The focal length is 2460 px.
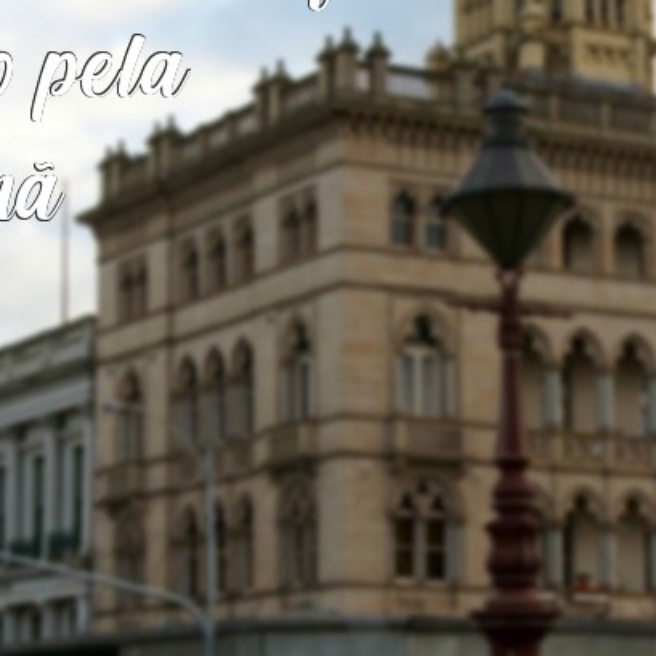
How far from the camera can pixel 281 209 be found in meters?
56.7

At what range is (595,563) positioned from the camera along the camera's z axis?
56.8 meters

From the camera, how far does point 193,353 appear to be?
60.2m

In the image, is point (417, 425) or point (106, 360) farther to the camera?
point (106, 360)

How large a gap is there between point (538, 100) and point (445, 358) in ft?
22.8

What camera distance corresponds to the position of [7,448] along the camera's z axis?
72.3m

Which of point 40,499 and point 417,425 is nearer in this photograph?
point 417,425

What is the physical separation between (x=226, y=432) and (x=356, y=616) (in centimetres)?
825

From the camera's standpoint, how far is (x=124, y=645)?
57.5 meters

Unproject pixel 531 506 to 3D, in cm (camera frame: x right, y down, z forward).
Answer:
(219, 192, 2640)

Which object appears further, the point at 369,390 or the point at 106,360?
the point at 106,360

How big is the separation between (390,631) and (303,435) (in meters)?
5.15

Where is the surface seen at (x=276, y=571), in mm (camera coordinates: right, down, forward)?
(-1166, 5529, 55620)

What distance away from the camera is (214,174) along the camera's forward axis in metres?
59.7

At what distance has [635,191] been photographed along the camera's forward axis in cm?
5826

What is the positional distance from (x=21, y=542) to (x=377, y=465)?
19.5 meters

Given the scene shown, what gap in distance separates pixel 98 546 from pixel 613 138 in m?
17.5

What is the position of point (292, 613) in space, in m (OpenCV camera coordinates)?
(-0.79, 6.37, 54.68)

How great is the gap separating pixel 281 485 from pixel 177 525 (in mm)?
5622

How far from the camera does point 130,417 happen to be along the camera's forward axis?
63.4 meters

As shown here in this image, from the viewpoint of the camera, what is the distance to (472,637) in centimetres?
5298
